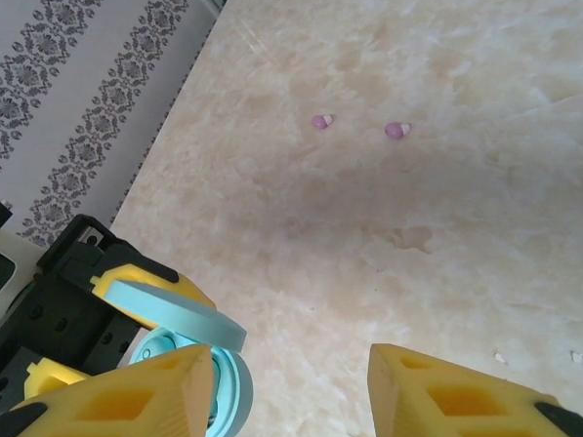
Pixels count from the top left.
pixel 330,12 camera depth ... 587 millimeters
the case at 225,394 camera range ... 138 millimeters
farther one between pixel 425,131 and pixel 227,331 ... pixel 425,131
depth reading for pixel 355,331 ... 377 millimeters
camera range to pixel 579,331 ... 289 millimeters
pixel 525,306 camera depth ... 313 millimeters
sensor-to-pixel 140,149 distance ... 761 millimeters
